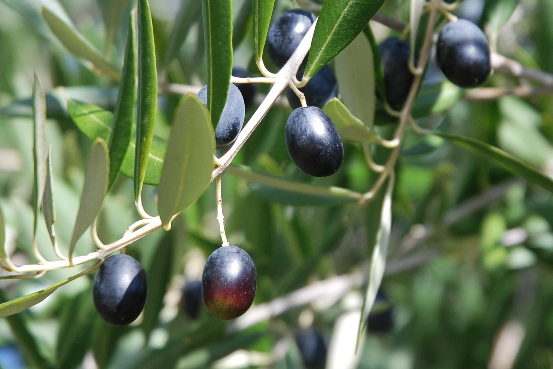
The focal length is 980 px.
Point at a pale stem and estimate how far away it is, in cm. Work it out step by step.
Location: (221, 210)
Opposite edges: (219, 176), (224, 246)
Apparent span = √((224 − 219)² + (246 − 176)²) = 70 px
Real span ≈ 1.7 cm
Depth = focal length × real span ÷ apparent span = 980 × 1.7 ÷ 70 = 23.8 cm
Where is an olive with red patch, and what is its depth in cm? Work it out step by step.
Location: (228, 282)
Opposite edges: (225, 319), (231, 245)
Apparent span = √((231 − 225)² + (319 − 245)²) = 74 px
Real span ≈ 1.8 cm
Depth = focal length × real span ÷ apparent span = 980 × 1.8 ÷ 74 = 23.8 cm
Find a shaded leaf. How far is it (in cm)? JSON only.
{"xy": [213, 5], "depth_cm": 24.4}
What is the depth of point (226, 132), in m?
0.245
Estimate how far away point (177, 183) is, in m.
0.233
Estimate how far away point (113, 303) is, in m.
0.247
